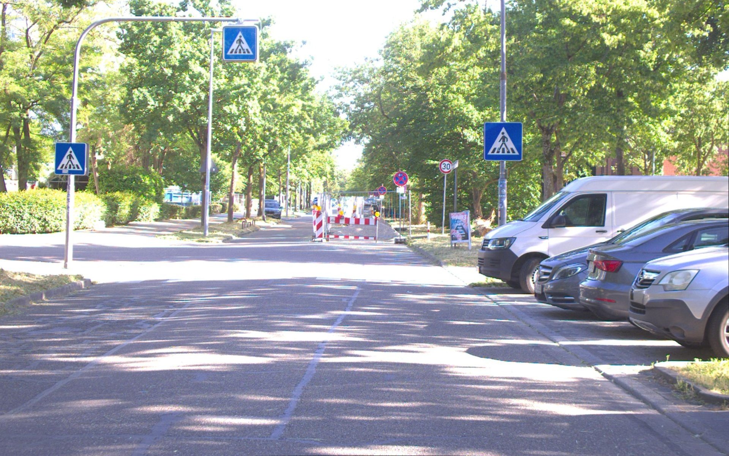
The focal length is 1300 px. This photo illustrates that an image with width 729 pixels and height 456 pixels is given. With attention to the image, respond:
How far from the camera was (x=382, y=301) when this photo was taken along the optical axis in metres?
20.2

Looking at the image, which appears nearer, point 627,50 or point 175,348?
point 175,348

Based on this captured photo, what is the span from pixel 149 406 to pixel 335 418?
1410 mm

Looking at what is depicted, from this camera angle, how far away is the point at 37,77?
63175mm

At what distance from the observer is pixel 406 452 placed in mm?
7929

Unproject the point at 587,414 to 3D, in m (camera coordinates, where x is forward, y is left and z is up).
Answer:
(9.61, -1.66, -1.40)

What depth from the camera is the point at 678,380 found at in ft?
37.1

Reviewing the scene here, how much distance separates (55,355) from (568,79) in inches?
934

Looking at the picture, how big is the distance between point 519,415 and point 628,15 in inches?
1037

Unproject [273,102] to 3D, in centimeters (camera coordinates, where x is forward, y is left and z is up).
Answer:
(6230, 424, 575)

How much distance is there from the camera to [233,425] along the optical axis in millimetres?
8753

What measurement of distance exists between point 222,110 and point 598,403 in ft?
149

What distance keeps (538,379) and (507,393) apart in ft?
2.96

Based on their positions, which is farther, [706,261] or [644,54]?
[644,54]

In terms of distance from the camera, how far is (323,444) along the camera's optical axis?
8222 mm

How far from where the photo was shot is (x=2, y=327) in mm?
16007

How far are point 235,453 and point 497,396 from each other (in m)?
3.20

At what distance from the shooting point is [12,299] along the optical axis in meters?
19.1

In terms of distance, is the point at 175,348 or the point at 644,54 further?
the point at 644,54

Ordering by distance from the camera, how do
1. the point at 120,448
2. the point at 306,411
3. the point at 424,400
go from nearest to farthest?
the point at 120,448, the point at 306,411, the point at 424,400

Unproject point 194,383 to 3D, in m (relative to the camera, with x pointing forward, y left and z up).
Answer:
(10.63, 1.37, -1.30)

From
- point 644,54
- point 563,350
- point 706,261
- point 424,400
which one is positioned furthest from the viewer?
point 644,54

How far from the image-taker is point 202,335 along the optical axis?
47.4 feet
